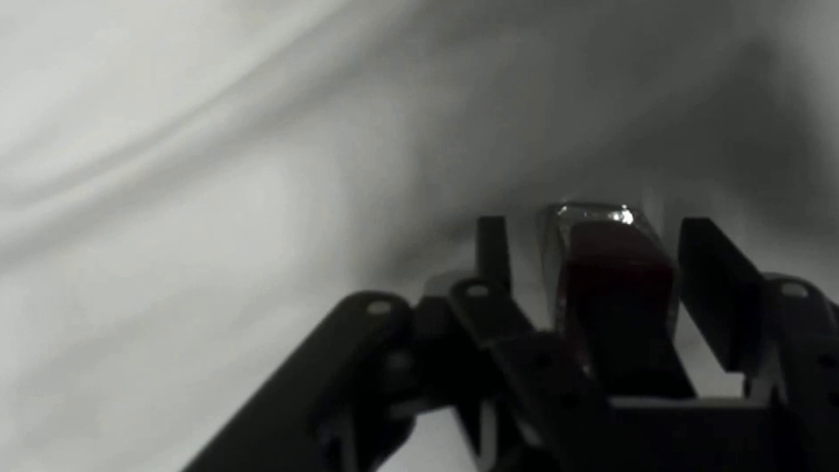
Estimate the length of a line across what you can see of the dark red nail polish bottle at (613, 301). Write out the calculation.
Actual size ≈ 2.6 cm
Edge pixels: (554, 310), (675, 292)
Size in pixels = √((675 − 554)² + (310 − 292)²) = 122 px
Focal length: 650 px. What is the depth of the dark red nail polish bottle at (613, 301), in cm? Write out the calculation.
Depth = focal length × actual size / size in pixels = 650 × 2.6 / 122 = 13.9 cm
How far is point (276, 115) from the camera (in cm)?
17.7
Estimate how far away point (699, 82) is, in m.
0.170
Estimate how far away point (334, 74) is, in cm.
17.4
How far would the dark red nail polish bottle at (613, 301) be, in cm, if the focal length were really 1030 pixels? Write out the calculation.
Depth = focal length × actual size / size in pixels = 1030 × 2.6 / 122 = 22.0 cm
